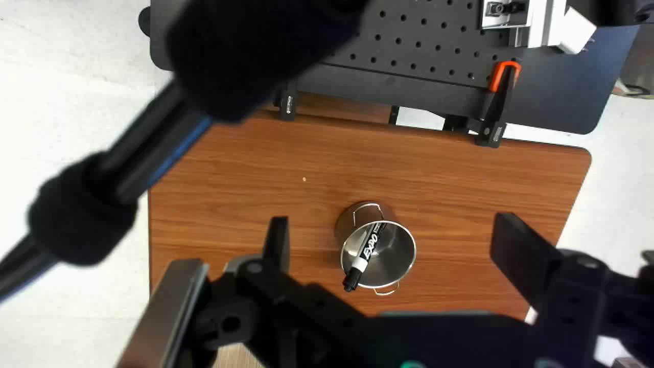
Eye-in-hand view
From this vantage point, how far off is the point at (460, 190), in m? Maybe 0.530 meters.
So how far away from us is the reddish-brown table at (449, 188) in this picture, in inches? The camera is 20.7 inches from the reddish-brown table at (449, 188).
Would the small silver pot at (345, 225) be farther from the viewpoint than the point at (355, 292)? Nope
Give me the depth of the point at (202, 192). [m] Around 0.478 meters.
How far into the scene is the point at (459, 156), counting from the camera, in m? 0.508 meters, roughly.
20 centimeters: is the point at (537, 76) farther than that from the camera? Yep
